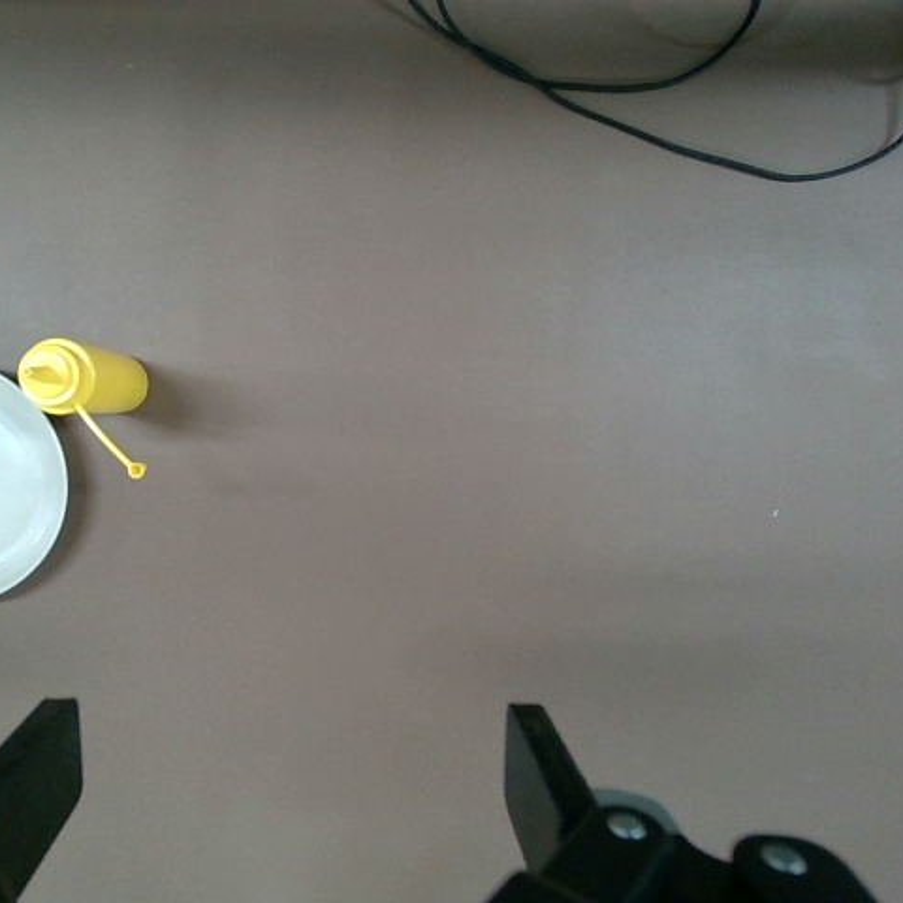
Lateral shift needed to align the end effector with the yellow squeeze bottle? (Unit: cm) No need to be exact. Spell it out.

Sixteen centimetres to the left.

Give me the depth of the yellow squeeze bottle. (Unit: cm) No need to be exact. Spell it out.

Forty-five centimetres.

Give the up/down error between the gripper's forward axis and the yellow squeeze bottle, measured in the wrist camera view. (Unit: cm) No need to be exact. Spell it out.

Seven centimetres up.

